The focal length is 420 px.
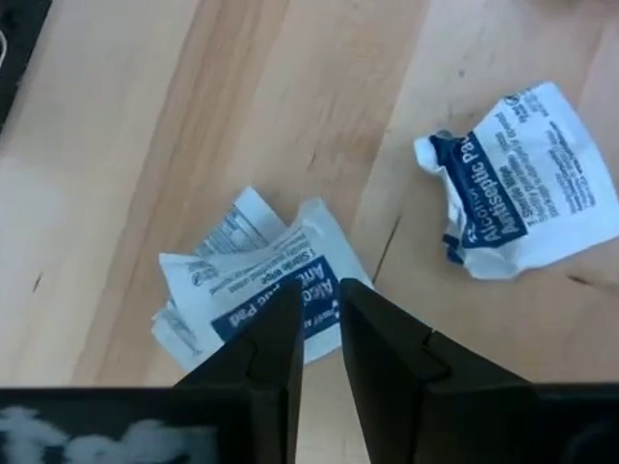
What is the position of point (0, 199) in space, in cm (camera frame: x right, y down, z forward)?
(-11.6, -1.2, 15.0)

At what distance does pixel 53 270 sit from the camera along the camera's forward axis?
0.142 metres

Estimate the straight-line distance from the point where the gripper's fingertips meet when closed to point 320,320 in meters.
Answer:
0.009

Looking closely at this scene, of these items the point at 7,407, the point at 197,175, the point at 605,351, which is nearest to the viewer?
the point at 7,407

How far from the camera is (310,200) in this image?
4.86 inches

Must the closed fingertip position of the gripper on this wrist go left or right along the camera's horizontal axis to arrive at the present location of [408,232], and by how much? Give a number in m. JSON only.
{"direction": "right", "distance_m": 0.022}

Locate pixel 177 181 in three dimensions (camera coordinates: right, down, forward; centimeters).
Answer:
(-4.3, -1.7, 13.5)

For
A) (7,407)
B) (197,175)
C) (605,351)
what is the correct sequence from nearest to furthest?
(7,407) → (605,351) → (197,175)

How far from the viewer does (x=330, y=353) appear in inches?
4.69

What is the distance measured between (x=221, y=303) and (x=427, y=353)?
63 millimetres

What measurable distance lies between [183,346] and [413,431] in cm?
7.3

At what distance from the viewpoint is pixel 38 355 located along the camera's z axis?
13.9 centimetres

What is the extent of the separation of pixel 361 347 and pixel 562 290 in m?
0.058

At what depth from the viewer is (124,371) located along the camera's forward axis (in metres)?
0.132

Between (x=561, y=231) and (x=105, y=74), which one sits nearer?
(x=561, y=231)

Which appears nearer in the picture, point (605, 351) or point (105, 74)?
point (605, 351)

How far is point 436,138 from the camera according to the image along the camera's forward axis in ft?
0.376

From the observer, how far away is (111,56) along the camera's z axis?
0.147 metres

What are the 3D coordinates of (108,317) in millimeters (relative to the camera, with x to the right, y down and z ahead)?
(-66, 28, 135)

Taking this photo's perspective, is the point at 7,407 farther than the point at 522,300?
No

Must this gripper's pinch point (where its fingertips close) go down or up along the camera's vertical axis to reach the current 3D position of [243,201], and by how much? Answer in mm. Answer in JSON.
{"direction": "up", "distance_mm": 27}

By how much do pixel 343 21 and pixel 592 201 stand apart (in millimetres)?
86

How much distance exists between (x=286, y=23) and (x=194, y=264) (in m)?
0.082

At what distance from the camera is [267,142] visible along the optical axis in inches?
5.14

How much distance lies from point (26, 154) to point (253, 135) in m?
0.090

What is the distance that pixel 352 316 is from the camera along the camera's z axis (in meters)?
0.093

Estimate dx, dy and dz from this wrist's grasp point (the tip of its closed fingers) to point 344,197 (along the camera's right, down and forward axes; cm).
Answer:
(0.5, -2.8, 1.4)
